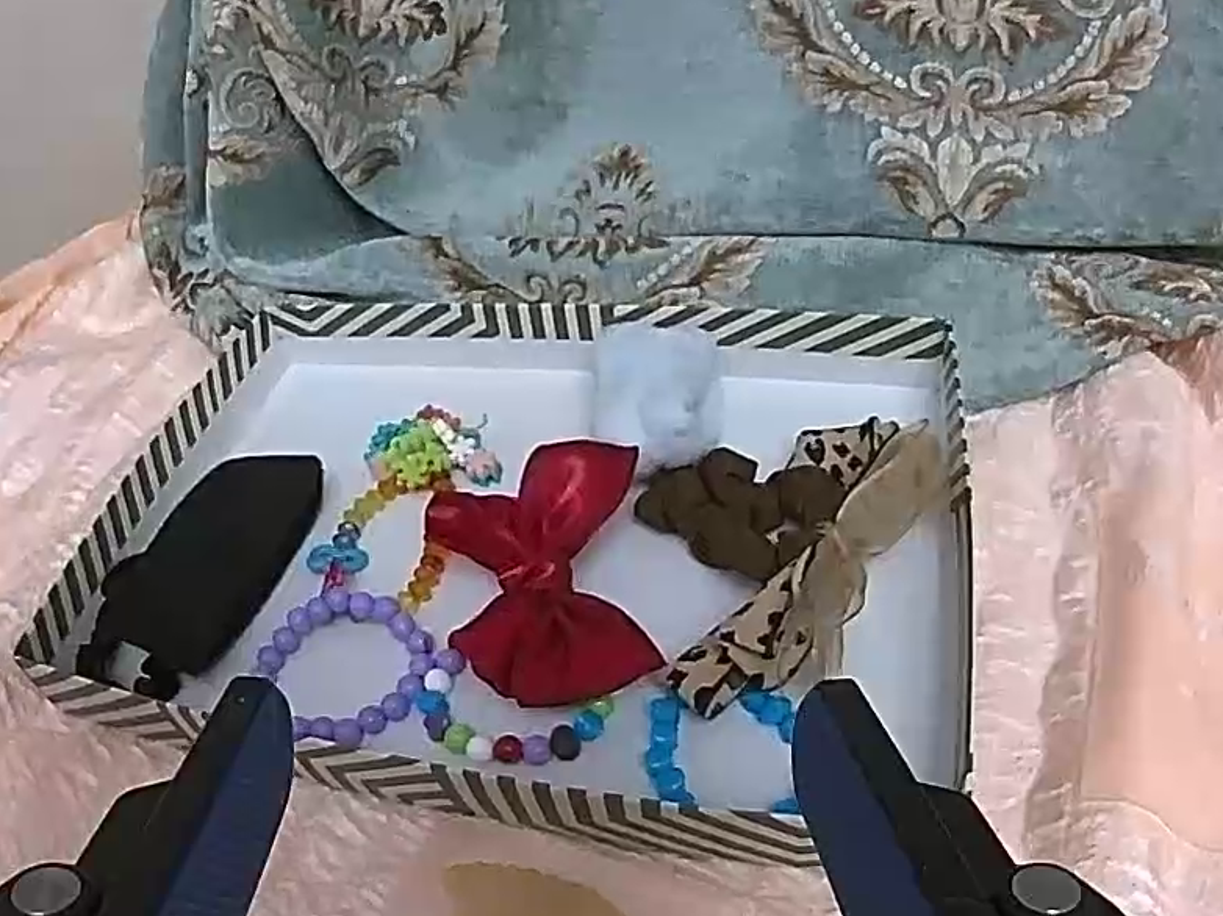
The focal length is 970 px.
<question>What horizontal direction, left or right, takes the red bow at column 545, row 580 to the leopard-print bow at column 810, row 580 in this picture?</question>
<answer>right</answer>
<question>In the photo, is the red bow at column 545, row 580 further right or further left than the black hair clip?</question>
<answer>right</answer>
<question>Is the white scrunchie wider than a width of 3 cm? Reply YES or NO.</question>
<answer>YES</answer>
